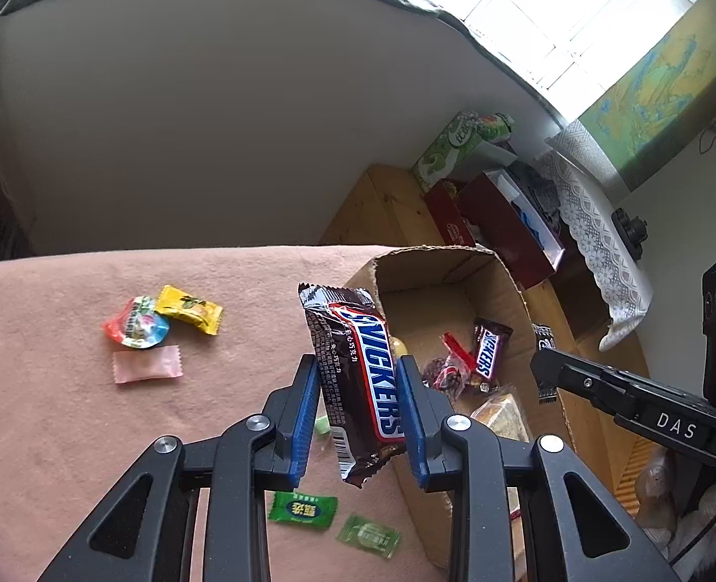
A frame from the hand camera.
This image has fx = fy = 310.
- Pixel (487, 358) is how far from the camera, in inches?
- 10.9 inches
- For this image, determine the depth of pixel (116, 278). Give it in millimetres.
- 181 millimetres
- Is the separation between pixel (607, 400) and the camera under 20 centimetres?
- Yep
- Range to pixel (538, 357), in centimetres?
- 15.9 centimetres
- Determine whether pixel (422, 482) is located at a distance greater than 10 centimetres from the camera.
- Nope
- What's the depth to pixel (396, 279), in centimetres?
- 27.3 centimetres
